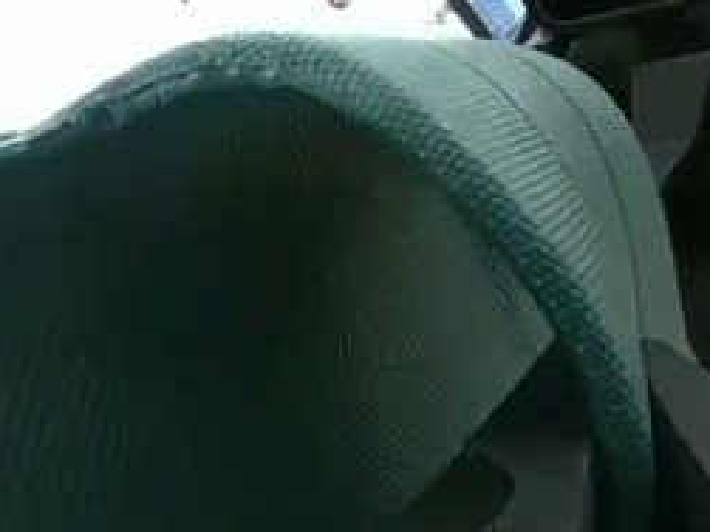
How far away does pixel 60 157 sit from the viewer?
0.331ft

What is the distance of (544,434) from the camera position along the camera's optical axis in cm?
7.7

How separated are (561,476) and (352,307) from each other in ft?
0.217

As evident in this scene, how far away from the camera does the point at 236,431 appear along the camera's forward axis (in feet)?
0.409

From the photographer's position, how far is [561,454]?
73mm

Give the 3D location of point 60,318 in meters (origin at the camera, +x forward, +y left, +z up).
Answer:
(0.109, 0.032, -0.006)

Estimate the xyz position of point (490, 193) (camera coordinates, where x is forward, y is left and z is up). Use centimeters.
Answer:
(7.9, -1.2, 0.6)

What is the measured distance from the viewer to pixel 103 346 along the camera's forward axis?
0.371 ft

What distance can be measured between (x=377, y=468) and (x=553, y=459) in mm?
63

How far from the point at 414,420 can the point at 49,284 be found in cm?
5.3

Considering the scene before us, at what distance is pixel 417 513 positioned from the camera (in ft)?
0.217

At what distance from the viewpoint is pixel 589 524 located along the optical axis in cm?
6.8

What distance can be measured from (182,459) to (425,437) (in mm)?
35

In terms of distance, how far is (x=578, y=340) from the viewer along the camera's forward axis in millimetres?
80

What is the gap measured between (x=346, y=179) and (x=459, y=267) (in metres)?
0.021

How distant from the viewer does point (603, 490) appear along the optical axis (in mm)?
81

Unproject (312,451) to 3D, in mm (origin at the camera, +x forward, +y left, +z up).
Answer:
(130, 5, -25)

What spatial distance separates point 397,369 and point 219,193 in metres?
0.037
